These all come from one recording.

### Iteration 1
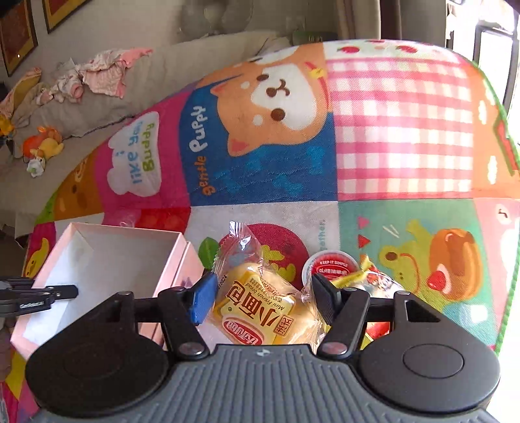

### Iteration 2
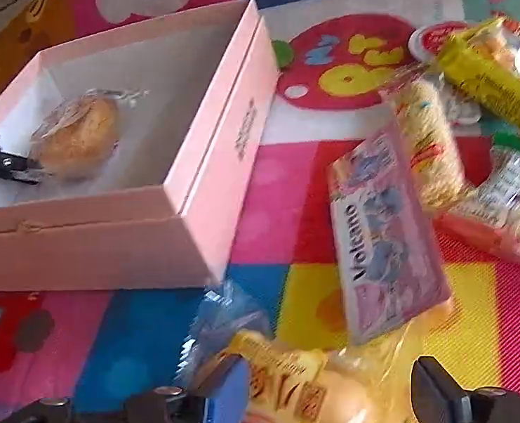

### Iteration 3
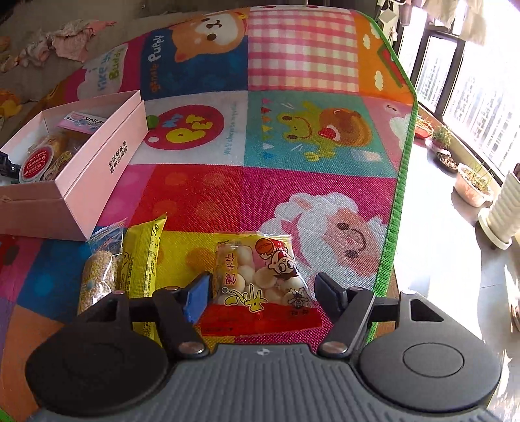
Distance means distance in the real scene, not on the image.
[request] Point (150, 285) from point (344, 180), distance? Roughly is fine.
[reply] Approximately 0.23 meters
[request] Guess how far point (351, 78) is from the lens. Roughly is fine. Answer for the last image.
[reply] Approximately 0.37 meters
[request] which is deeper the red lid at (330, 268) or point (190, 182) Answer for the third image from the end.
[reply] Point (190, 182)
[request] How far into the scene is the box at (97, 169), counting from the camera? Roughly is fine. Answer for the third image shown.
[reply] Approximately 0.19 meters
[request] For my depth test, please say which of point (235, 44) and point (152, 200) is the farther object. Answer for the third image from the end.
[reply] Point (235, 44)
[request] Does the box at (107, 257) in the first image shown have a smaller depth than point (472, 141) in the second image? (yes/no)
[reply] Yes
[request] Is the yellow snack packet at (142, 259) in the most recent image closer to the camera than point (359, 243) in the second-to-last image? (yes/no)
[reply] Yes
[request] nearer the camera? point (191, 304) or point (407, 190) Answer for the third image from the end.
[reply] Point (191, 304)
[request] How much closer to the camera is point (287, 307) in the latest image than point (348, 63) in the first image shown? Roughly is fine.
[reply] 0.13 meters
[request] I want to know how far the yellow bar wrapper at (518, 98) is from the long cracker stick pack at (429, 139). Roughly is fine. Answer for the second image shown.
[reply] Approximately 0.07 meters
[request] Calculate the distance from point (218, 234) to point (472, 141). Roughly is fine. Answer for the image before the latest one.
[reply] Approximately 0.16 meters
